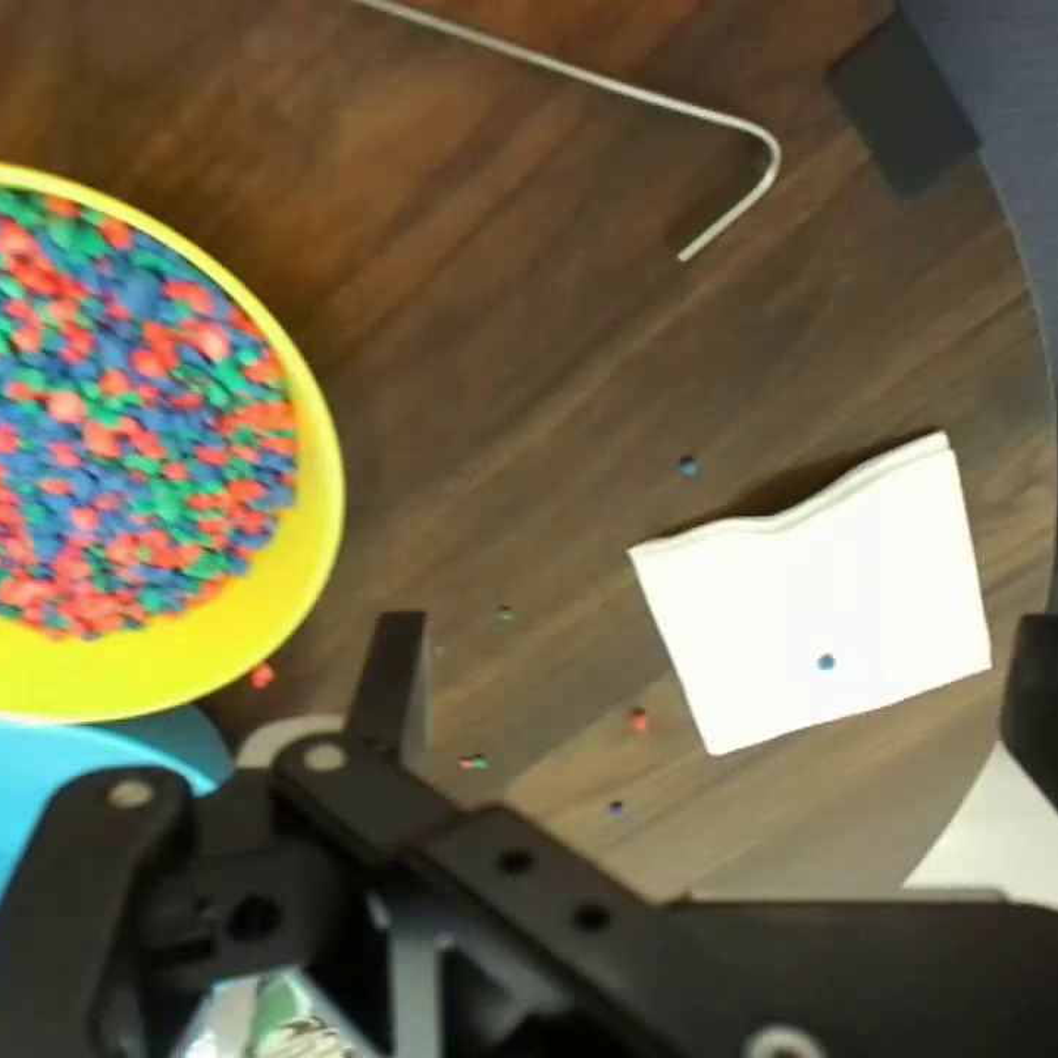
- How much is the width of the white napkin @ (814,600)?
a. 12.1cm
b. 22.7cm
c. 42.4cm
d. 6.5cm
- a. 12.1cm
